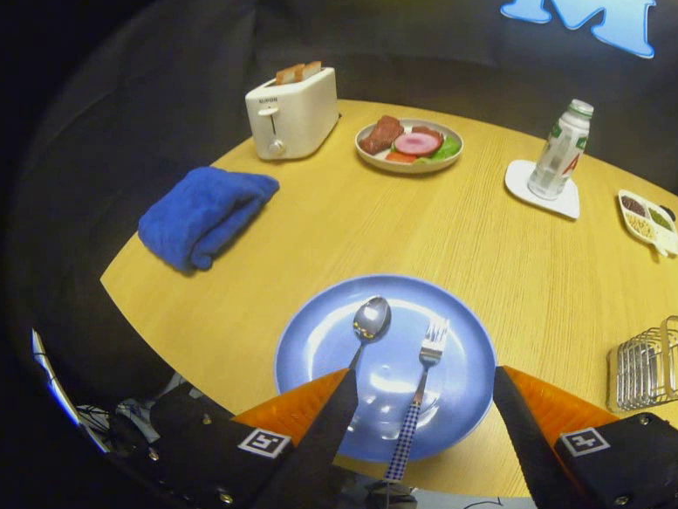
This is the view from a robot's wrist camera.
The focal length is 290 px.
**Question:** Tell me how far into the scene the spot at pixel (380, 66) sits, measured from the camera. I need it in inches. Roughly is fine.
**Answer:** Somewhere near 25 in.

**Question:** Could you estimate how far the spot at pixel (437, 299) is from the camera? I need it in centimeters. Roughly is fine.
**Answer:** Roughly 28 cm.

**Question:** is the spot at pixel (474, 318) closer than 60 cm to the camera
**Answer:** Yes.

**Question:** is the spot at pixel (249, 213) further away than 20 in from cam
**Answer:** No.

